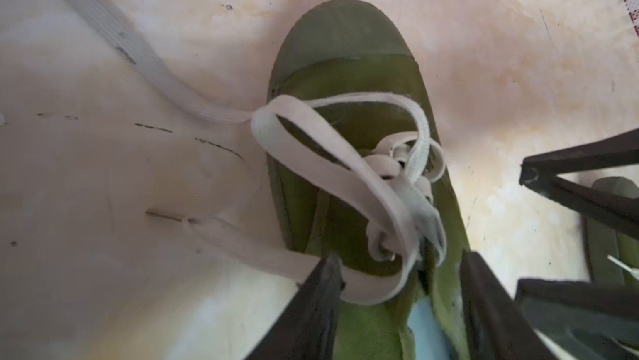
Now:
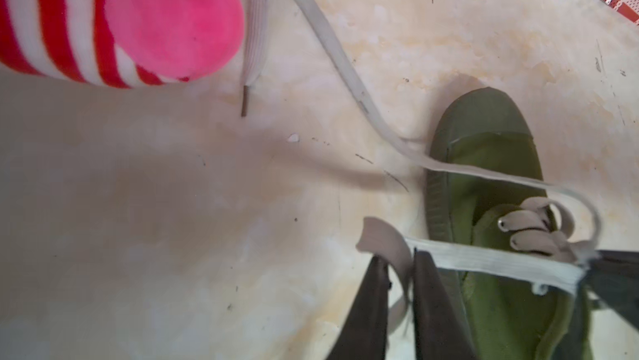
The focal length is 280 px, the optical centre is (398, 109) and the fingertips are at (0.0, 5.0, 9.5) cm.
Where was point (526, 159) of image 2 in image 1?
[404, 85]
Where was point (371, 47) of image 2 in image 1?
out of view
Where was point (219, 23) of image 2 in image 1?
out of view
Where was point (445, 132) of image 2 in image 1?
[274, 68]
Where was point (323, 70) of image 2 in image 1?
[50, 7]
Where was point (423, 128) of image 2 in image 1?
[260, 70]
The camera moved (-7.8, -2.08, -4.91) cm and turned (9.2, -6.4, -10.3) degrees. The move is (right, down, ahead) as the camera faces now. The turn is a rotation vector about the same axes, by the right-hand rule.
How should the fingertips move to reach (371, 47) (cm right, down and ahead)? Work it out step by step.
Match in image 1: out of view, so can't triangulate
Depth ≈ 22.2 cm
Right of the camera ≈ -2.2 cm
Down from the camera ≈ -4.6 cm
Offset = (right, down, depth) - fingertips = (-2.2, -4.6, 22.2) - (0.0, 5.0, 9.5) = (-2.2, -9.6, 12.7) cm
Between the fingers? no
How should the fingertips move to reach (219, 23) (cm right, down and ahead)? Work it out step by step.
Match in image 1: out of view, so can't triangulate
Depth ≈ 9.6 cm
Right of the camera ≈ -6.2 cm
Down from the camera ≈ -2.8 cm
Offset = (right, down, depth) - fingertips = (-6.2, -2.8, 9.6) - (0.0, 5.0, 9.5) = (-6.2, -7.8, 0.1) cm
Between the fingers? no
